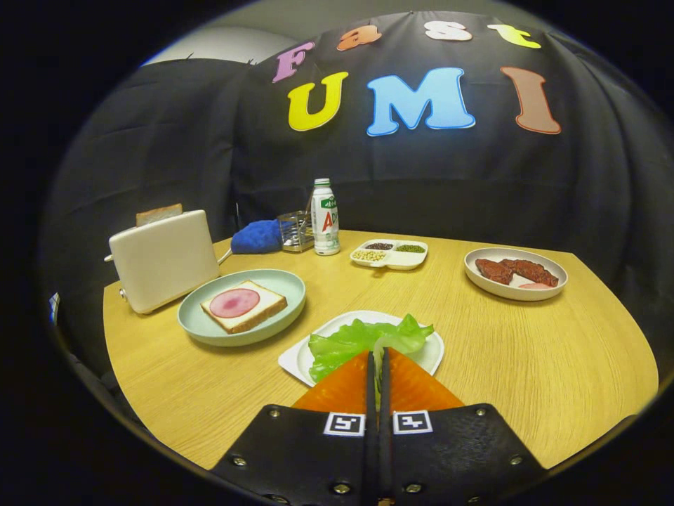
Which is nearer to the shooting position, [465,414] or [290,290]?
[465,414]

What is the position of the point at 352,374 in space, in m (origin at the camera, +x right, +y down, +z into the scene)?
(0.005, 0.075, 0.107)

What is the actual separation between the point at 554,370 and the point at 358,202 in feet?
2.60

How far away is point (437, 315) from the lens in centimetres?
27.9

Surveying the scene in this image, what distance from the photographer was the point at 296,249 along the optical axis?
623mm

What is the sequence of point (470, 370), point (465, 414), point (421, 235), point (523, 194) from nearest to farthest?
point (465, 414) < point (470, 370) < point (523, 194) < point (421, 235)

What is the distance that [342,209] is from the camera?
87.1 centimetres

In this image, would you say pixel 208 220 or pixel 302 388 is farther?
pixel 208 220

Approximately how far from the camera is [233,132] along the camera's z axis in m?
1.03

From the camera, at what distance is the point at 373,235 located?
2.478 ft

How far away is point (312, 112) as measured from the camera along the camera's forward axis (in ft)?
2.69

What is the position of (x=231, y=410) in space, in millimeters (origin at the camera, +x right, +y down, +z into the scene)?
(-116, 170, 155)

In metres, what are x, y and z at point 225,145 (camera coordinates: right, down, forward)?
(-0.643, -0.668, 1.021)

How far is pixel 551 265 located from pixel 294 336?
481 mm

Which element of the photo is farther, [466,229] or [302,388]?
[466,229]

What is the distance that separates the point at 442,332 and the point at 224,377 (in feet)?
0.89

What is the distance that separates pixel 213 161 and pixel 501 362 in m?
1.37

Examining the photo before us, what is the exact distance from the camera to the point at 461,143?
0.55 m

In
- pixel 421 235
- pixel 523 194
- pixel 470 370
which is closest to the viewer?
pixel 470 370

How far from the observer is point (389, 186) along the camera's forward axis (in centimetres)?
73.3

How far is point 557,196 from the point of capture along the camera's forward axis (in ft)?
1.27

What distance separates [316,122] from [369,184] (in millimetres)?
409

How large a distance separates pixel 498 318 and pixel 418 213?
50.6 centimetres
